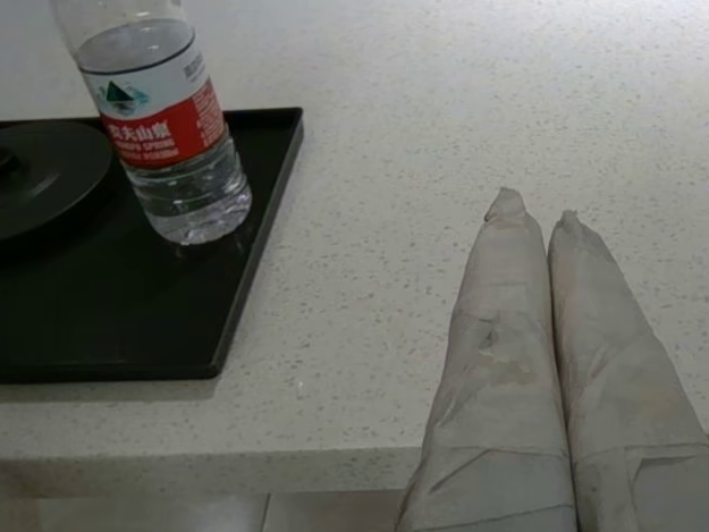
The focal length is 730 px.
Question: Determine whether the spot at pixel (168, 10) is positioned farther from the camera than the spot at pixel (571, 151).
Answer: No.

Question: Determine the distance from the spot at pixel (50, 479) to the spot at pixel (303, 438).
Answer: Approx. 5.2 inches.

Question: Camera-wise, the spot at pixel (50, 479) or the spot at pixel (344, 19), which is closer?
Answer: The spot at pixel (50, 479).

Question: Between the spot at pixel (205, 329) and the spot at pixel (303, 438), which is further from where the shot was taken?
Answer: The spot at pixel (205, 329).

